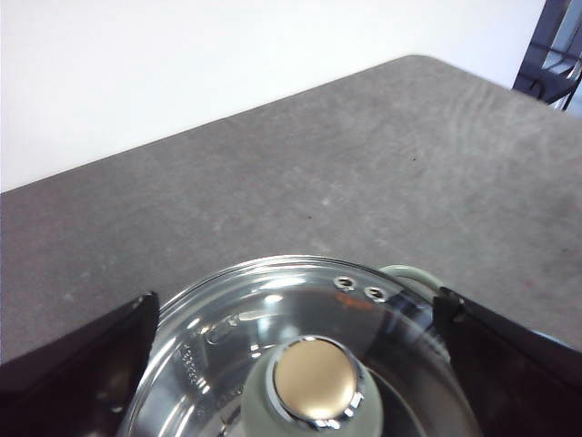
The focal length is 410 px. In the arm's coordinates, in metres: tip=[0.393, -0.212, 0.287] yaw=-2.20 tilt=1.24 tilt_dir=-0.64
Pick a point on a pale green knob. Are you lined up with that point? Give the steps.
Pale green knob: at (314, 381)
Where the gripper would land if lowered straight down: (295, 425)
Gap right in the picture ~ 0.009 m
Gap up in the picture ~ 0.019 m
Picture right, in the arm's axes = (cos(yaw), sin(yaw)) = (cos(-2.20), sin(-2.20)) = (-0.589, -0.808)
Picture up, in the arm's axes = (-sin(yaw), cos(yaw)) = (0.808, -0.589)
Move = gap right * picture right + gap up * picture up = 0.009 * (-0.589, -0.808) + 0.019 * (0.808, -0.589) = (0.010, -0.018) m
New position = tip + move = (0.393, -0.212) + (0.010, -0.018) = (0.403, -0.230) m
Distance to move = sqrt(0.010**2 + (-0.018)**2) = 0.021 m
Lined up (within 0.02 m)? 0.021 >= 0.02, so no
